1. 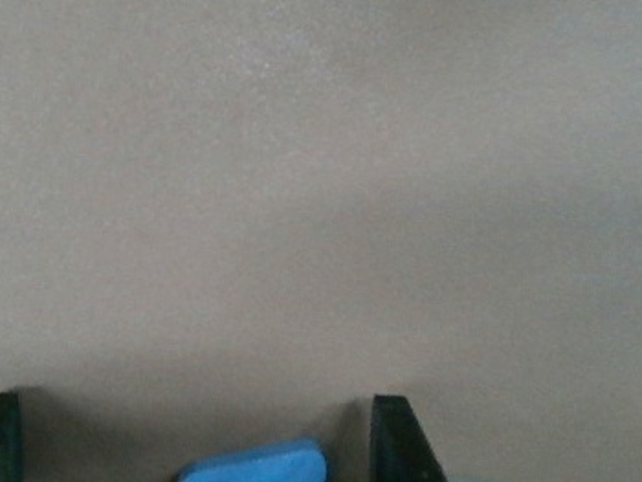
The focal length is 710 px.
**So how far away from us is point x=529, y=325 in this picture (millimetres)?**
approx. 171 mm

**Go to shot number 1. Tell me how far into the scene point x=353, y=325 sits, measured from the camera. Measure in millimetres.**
approx. 163 mm

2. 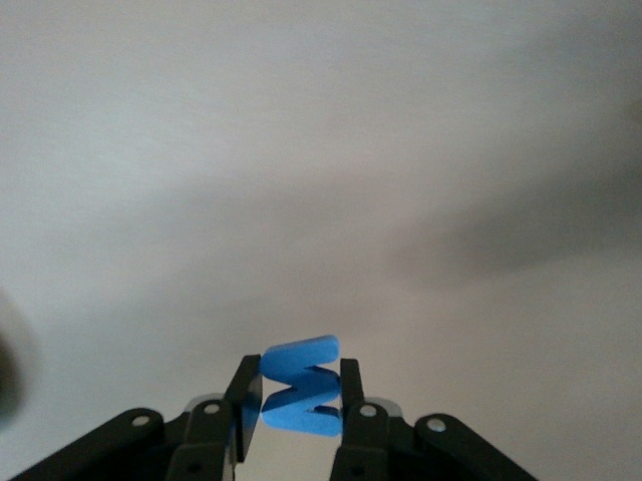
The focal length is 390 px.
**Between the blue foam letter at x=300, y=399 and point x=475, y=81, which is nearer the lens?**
the blue foam letter at x=300, y=399

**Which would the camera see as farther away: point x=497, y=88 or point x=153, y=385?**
point x=153, y=385

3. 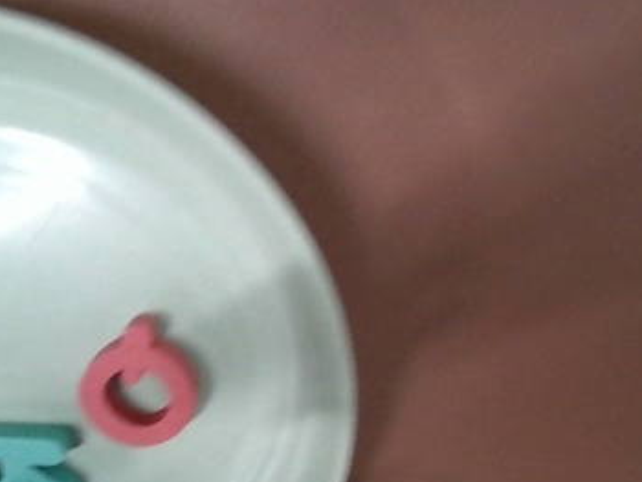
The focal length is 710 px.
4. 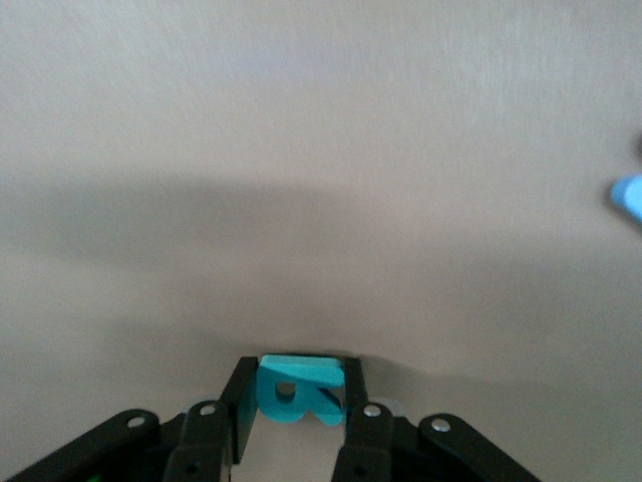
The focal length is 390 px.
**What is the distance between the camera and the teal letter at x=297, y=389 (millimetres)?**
approx. 149 mm

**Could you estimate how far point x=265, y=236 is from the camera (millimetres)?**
approx. 150 mm

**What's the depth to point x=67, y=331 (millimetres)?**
approx. 166 mm

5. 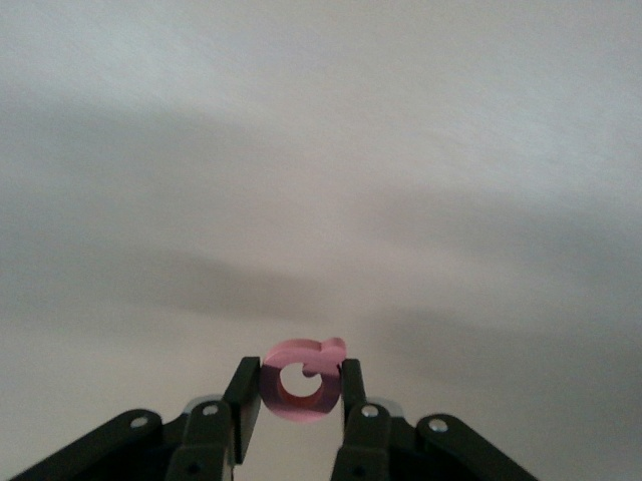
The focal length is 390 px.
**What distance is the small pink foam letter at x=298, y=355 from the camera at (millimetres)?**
approx. 148 mm

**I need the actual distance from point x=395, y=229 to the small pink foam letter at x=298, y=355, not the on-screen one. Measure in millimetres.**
approx. 111 mm

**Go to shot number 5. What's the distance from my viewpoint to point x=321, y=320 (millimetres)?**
approx. 250 mm

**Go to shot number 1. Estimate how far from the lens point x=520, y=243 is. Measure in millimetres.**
approx. 170 mm

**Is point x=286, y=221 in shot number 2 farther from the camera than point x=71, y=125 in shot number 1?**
yes

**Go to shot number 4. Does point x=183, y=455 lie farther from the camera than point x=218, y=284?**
no

